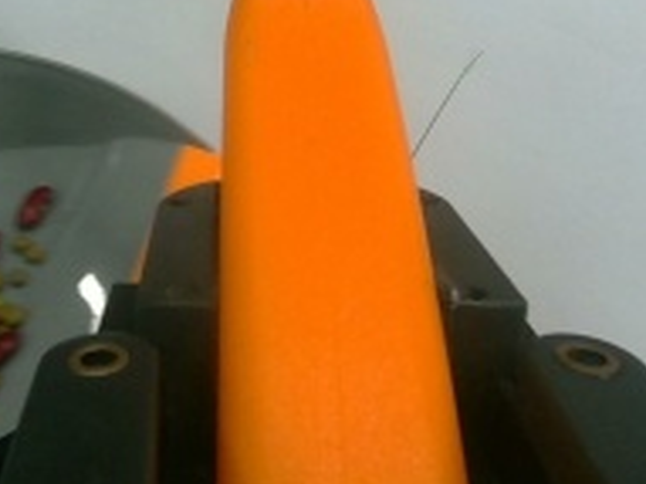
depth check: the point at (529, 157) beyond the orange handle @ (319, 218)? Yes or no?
yes
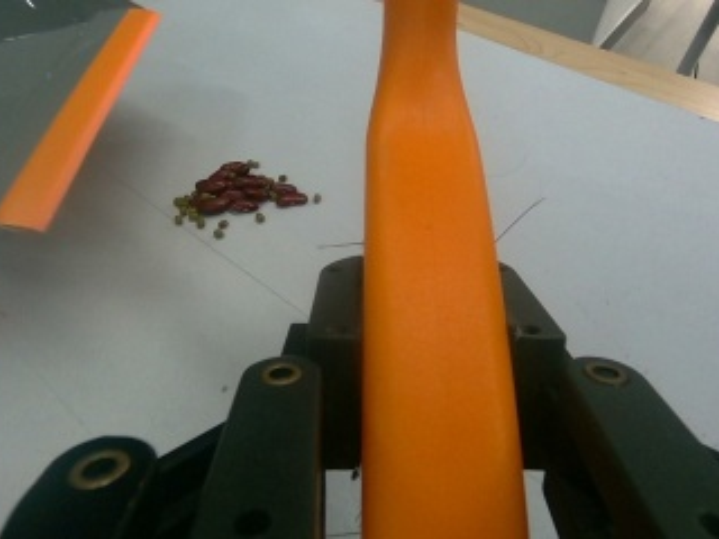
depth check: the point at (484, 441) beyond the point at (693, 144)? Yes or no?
no
